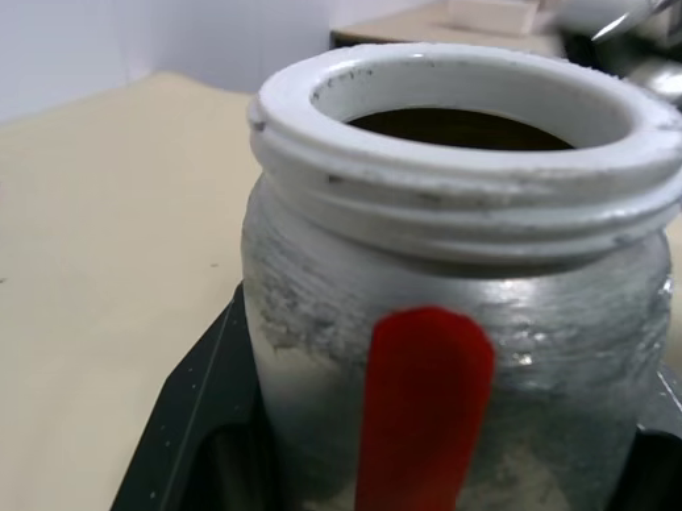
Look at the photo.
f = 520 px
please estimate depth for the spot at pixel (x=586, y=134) 0.061 m.
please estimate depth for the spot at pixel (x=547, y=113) 0.064 m.
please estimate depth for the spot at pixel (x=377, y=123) 0.068 m.
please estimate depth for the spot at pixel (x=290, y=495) 0.066 m.
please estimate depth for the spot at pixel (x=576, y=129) 0.062 m.
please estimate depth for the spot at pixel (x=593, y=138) 0.061 m.
